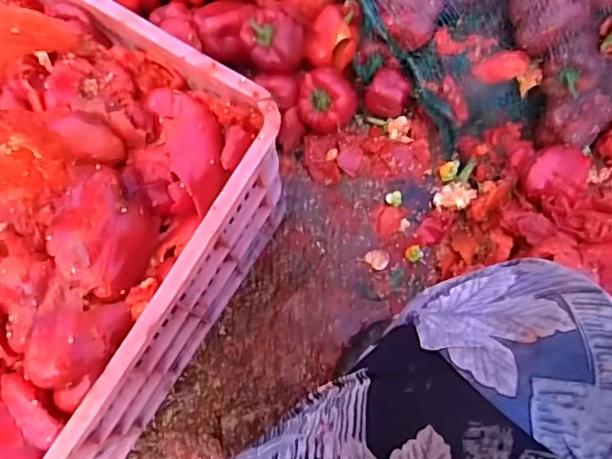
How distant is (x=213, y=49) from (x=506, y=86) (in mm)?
433

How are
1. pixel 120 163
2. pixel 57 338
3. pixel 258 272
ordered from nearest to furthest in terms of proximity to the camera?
pixel 57 338, pixel 120 163, pixel 258 272

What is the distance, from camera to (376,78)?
839 millimetres

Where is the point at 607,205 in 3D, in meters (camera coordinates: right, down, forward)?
(0.407, -0.032, 0.752)

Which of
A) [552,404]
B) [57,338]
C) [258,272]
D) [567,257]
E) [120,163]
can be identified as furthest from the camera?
[258,272]

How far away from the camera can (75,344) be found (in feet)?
1.599

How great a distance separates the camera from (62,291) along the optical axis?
498mm

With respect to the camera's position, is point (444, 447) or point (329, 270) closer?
point (444, 447)

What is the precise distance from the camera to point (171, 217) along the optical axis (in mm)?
559

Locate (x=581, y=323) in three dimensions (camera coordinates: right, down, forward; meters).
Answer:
(0.148, 0.050, 0.298)

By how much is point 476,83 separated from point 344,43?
20.2cm

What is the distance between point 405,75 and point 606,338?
2.017 ft

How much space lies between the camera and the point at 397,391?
33.5cm

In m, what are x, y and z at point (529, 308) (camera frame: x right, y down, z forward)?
(0.123, 0.043, 0.307)

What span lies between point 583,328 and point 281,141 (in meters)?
0.593

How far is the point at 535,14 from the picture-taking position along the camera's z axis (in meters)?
0.744

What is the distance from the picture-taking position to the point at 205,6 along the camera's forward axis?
0.837 m

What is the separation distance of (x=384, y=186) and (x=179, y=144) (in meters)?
0.367

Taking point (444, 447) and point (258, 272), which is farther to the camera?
point (258, 272)

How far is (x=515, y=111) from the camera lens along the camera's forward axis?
83.8 centimetres

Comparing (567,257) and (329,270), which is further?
(329,270)

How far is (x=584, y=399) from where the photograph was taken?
293mm

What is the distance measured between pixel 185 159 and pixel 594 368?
40.2 cm
